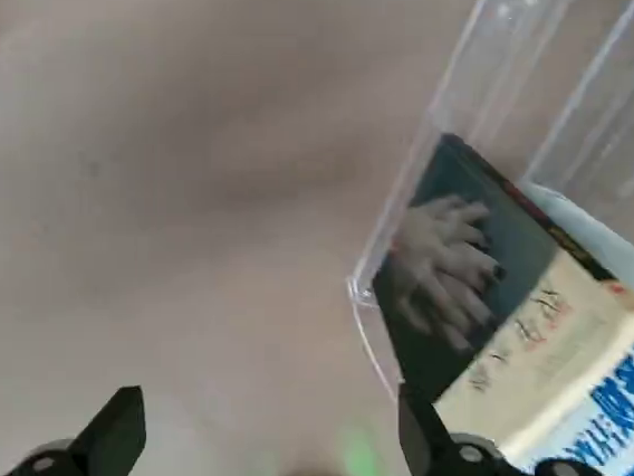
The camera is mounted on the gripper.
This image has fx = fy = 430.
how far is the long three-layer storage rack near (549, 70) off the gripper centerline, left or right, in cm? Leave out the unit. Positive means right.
19.7
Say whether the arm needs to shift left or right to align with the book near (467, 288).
right
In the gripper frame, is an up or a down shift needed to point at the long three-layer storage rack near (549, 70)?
up
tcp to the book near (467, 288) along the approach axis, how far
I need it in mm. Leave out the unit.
142
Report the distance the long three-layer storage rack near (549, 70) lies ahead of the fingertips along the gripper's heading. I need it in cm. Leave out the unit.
18.9
